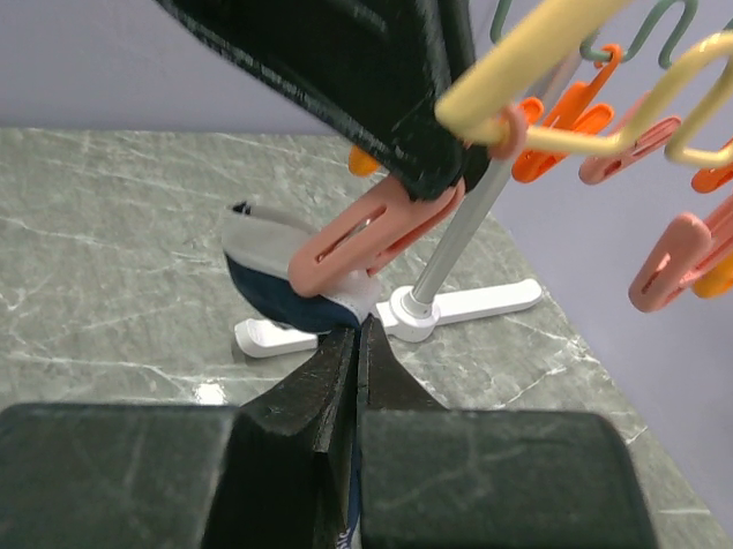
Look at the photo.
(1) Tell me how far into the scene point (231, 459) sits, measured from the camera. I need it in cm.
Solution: The camera is 3.4cm from point (231, 459).
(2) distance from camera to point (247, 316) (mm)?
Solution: 449mm or so.
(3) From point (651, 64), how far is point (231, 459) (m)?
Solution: Approximately 0.598m.
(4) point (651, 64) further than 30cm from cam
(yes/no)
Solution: Yes
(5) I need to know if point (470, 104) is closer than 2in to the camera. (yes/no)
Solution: No
